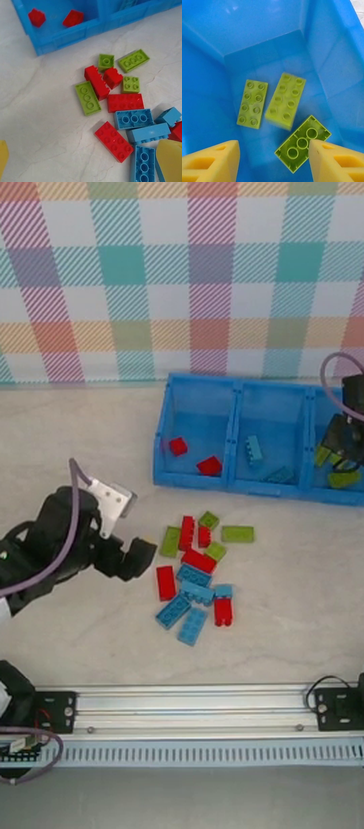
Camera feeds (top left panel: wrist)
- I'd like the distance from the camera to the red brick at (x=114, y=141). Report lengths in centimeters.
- Looks like 25.0 centimeters.
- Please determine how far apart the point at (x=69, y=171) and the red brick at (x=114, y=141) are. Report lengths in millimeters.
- The distance is about 89 millimeters.
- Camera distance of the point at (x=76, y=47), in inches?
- It's about 13.4 inches away.
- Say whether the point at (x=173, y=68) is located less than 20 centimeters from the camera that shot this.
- Nope.
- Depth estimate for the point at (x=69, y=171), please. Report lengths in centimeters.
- The depth is 24.3 centimeters.
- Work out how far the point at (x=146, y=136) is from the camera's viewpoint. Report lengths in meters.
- Close to 0.247 meters.
